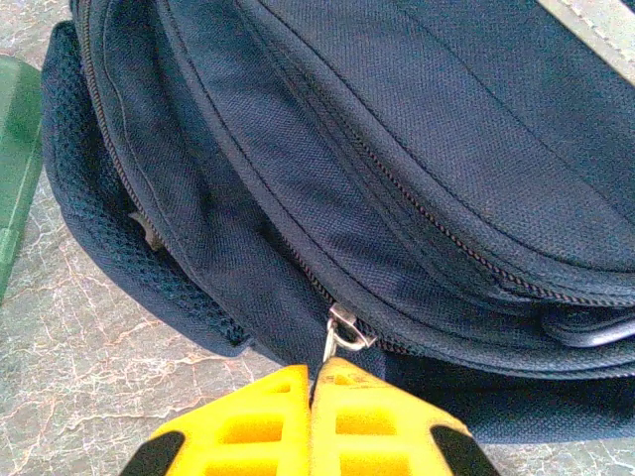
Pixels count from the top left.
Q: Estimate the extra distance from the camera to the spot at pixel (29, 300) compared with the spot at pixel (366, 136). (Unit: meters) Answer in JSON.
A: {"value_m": 0.111}
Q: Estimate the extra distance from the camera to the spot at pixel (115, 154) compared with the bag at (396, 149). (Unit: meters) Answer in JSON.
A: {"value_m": 0.036}
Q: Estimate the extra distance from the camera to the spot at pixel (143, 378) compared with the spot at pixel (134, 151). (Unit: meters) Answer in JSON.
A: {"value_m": 0.057}
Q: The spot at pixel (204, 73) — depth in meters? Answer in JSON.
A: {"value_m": 0.112}
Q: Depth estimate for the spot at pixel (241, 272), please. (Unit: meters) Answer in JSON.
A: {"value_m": 0.133}
